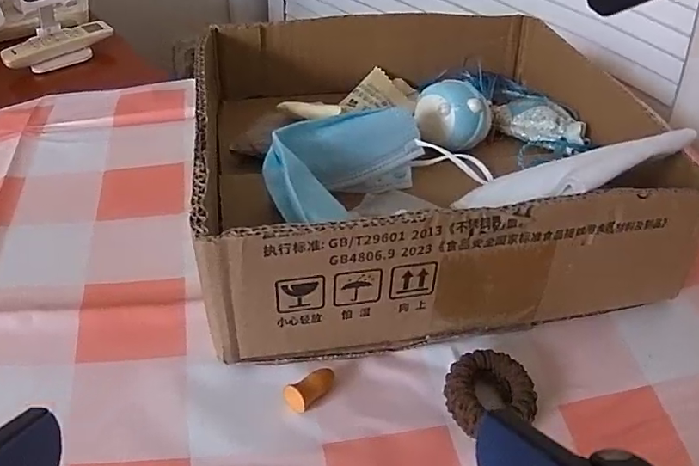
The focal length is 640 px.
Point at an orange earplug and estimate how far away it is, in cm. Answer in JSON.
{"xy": [309, 389], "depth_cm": 27.1}
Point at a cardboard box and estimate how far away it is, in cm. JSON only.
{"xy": [449, 278], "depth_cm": 26.8}
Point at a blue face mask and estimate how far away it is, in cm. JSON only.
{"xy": [337, 154], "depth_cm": 33.5}
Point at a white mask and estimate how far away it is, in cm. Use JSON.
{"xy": [578, 175], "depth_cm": 25.1}
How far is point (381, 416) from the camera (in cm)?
27.1
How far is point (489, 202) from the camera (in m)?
0.32
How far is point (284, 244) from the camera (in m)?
0.25
